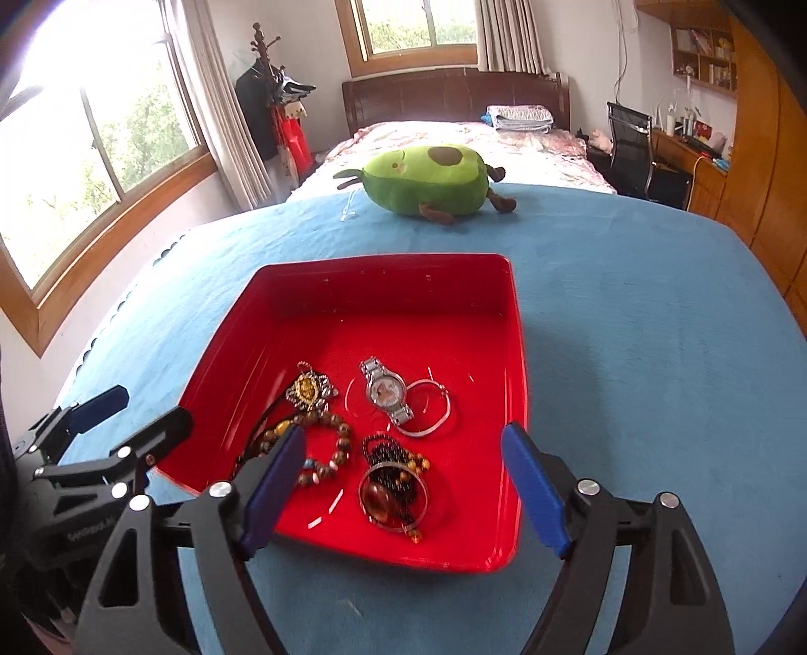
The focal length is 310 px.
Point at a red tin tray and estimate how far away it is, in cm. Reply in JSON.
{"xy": [441, 317], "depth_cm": 30.0}
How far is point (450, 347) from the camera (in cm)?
27.6
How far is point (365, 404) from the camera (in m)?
0.252
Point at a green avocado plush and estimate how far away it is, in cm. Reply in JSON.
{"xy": [435, 183], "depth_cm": 36.9}
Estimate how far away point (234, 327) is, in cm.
26.4
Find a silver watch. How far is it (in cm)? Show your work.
Location: (385, 385)
Opposite edges: (373, 404), (400, 376)
Span in pixels = √((400 - 373)² + (404 - 376)²) = 39 px
True span ≈ 3.0 cm
Distance = focal length × true span / span in pixels = 310 × 3.0 / 39 = 23.8 cm
